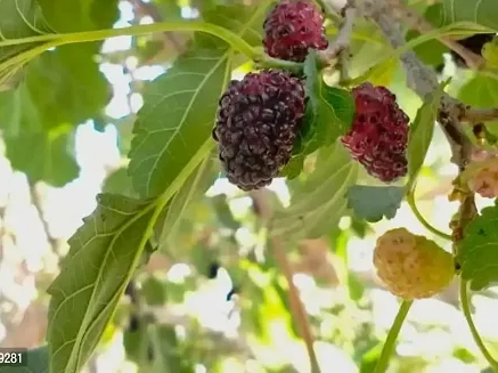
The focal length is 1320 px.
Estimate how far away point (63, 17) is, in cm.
39.7
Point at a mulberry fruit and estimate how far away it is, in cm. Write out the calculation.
Pixel: (259, 127)
Opposite edges: (239, 187), (276, 71)
Span in pixels = sqrt((276 - 239)^2 + (187 - 71)^2) = 122 px
Physical span: about 2.2 cm
Distance from the camera = focal length * physical span / span in pixels = 1320 * 2.2 / 122 = 23.8 cm
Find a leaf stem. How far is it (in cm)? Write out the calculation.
Pixel: (178, 26)
Opposite edges: (57, 35), (301, 65)
Span in pixels = sqrt((301 - 57)^2 + (65 - 35)^2) = 246 px
Physical span: about 5.1 cm
Distance from the camera = focal length * physical span / span in pixels = 1320 * 5.1 / 246 = 27.4 cm
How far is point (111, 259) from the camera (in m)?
0.29
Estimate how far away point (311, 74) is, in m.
0.24
